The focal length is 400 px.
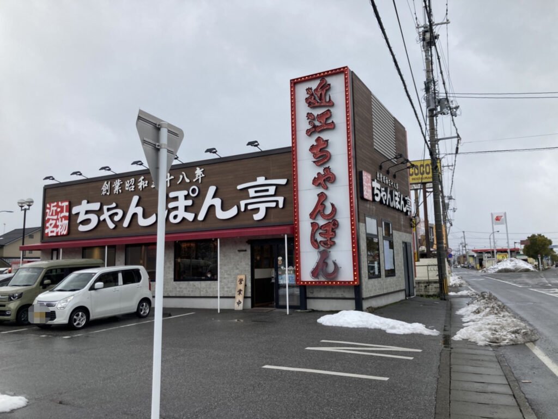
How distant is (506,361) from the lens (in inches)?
268

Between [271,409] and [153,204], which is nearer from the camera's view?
[271,409]

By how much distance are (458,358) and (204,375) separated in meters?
4.39

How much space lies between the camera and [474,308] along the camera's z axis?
12984 mm

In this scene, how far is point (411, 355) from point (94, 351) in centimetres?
604

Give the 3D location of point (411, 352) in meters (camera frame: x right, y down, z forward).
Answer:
(2.44, 2.63, 7.41)

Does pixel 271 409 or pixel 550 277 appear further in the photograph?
pixel 550 277

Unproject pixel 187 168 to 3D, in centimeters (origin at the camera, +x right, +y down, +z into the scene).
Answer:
(-362, -163, 1600)

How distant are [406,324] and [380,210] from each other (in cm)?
586

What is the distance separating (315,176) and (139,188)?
27.0 ft

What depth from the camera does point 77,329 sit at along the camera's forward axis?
10648 mm

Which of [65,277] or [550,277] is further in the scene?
[550,277]

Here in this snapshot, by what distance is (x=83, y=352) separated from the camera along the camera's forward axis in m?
7.85

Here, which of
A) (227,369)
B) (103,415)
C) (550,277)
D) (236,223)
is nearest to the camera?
(103,415)

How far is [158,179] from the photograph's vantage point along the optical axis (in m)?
3.48

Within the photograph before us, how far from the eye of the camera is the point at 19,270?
43.4 ft

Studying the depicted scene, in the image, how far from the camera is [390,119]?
17.8 meters

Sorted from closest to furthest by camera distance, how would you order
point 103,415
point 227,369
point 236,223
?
point 103,415 < point 227,369 < point 236,223

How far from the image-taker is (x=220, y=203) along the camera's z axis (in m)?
15.0

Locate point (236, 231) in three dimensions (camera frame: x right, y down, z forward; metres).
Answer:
(-1.43, 0.75, 13.66)

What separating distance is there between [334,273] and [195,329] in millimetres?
4443

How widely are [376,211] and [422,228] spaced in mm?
37532

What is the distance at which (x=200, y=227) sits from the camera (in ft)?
50.2
